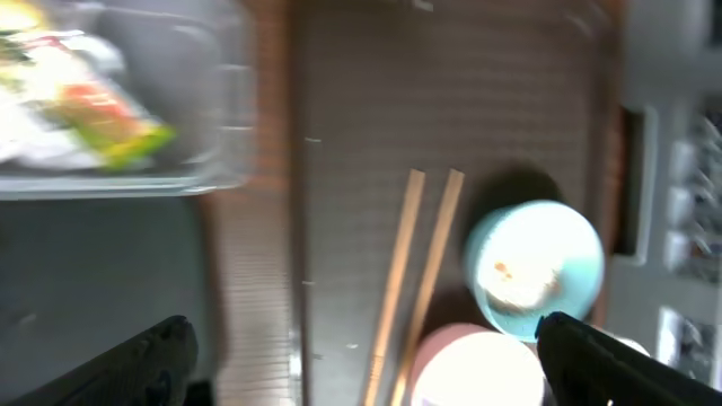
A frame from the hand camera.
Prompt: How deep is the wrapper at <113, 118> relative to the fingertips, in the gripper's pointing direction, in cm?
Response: 16.8

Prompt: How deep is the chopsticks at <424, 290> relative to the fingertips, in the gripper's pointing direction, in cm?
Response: 19.6

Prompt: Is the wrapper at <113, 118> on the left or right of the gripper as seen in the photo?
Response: left

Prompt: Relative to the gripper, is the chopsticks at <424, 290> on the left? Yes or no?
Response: No.

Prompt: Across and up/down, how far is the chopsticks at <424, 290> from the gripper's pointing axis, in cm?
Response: right: 5.6 and down: 14.7

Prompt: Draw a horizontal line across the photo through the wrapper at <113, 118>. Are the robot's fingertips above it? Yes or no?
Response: No.

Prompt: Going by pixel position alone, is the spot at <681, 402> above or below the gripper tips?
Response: Below.

